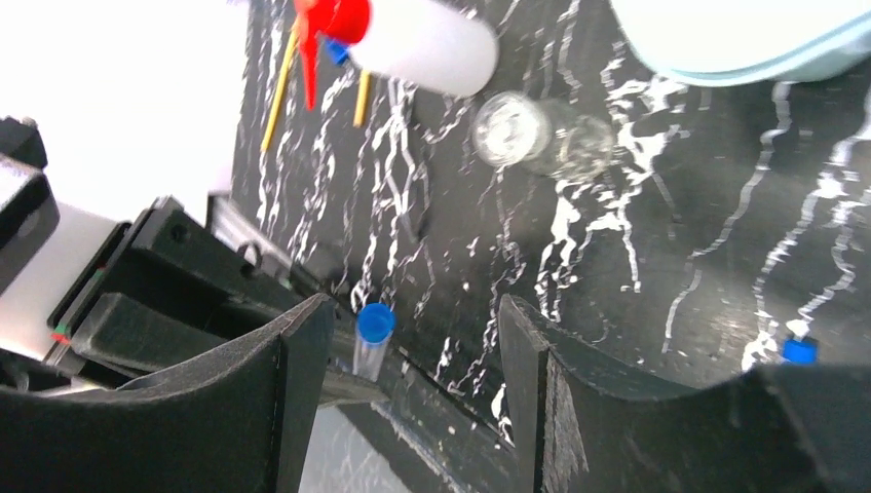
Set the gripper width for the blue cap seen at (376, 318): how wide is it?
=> Approx. 1.3 centimetres
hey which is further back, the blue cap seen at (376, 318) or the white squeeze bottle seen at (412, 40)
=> The white squeeze bottle
